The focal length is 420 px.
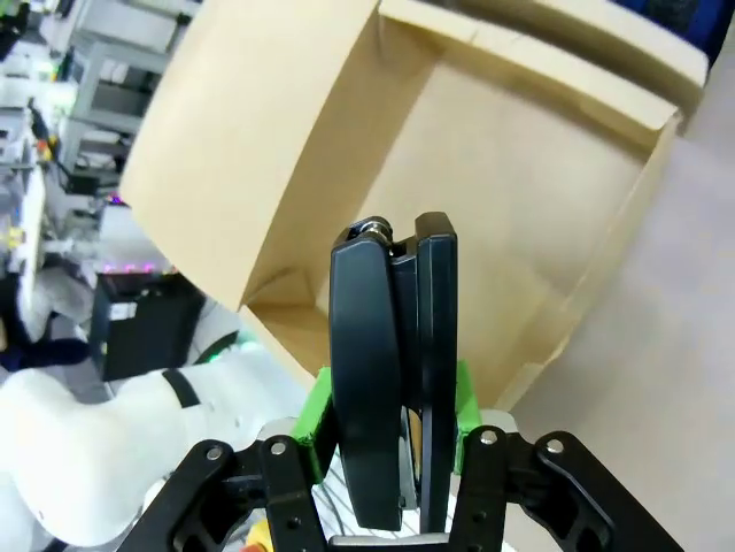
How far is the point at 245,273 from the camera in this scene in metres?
0.284

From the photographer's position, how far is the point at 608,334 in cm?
23.1

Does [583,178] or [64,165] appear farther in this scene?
[64,165]

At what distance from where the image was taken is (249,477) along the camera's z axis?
0.099 m

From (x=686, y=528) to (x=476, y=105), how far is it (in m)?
0.334

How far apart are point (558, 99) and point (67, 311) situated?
236.6 centimetres

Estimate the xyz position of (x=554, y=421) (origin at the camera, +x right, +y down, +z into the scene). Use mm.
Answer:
(124, 91, 250)

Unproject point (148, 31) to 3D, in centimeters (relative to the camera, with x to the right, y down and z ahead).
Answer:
(-139.3, -160.2, 208.2)

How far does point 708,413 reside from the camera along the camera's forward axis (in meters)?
0.191

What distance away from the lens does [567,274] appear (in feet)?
0.800

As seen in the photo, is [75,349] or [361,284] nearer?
[361,284]

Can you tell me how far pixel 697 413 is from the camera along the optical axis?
19.5cm

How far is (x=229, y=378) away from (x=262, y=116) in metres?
0.308

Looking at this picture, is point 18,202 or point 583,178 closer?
point 583,178

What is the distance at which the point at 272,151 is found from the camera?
262mm

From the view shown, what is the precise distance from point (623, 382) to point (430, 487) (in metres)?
0.172

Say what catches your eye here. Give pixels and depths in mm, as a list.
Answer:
- black stapler (385,346): 118 mm

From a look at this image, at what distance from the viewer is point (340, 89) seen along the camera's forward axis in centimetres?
24.1
